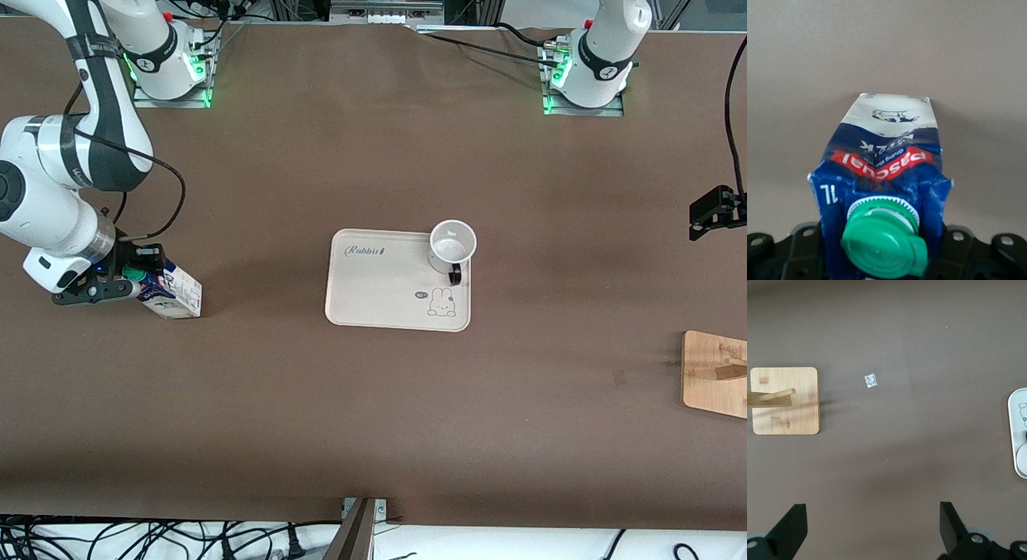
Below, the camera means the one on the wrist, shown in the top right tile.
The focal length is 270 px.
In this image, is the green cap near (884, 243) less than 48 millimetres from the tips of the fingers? nope
